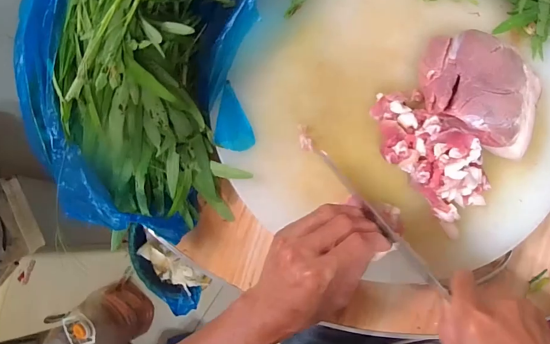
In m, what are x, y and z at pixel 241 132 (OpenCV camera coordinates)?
(-0.035, -0.040, 0.380)

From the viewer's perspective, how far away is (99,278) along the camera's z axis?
5.120 ft

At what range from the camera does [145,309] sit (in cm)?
113.1

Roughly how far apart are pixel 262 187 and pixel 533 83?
0.30 m

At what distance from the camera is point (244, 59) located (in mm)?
394

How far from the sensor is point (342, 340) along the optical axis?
0.46m

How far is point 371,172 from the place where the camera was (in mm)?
350

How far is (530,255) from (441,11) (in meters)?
0.30

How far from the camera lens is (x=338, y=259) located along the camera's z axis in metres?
0.29

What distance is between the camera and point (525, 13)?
12.76 inches

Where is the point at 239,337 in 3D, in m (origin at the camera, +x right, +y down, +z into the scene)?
(-0.041, 0.157, 0.333)

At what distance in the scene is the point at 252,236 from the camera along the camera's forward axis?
0.41m

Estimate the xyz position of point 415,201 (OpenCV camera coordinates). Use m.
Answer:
(0.134, 0.030, 0.340)

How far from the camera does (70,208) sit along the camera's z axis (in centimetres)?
35.6
